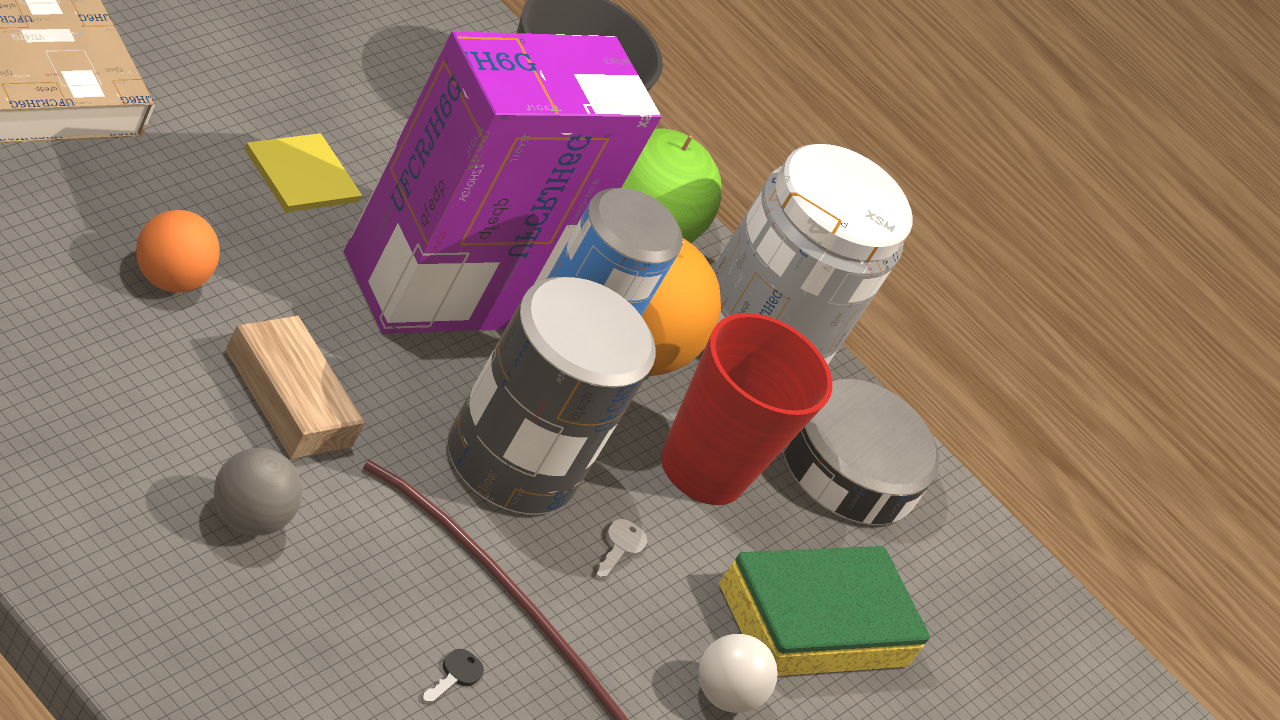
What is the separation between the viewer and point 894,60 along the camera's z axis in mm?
3544

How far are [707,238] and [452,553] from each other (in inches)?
13.43

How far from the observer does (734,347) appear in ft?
5.145

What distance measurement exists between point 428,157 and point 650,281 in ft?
0.437

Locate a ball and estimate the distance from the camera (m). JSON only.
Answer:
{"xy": [737, 673], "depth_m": 1.450}

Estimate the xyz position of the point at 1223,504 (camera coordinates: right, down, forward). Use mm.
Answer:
(644, 160, 3209)

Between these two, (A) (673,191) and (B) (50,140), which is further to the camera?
(A) (673,191)

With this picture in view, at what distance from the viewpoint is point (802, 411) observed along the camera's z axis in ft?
4.990

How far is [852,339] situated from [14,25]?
1.674 m

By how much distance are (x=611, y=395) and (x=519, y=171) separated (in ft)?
0.438

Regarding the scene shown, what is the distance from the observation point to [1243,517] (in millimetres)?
3208

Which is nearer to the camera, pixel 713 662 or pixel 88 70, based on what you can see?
pixel 713 662

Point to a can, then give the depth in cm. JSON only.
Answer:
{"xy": [550, 395], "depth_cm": 144.9}

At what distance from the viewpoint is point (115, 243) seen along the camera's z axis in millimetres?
1524

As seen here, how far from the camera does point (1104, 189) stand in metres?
3.542

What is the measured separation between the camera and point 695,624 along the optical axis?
1.510 metres

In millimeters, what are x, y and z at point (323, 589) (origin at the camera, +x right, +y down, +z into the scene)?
(-155, 112, 1420)

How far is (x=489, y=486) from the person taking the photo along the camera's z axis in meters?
1.497

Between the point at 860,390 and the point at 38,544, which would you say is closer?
the point at 38,544
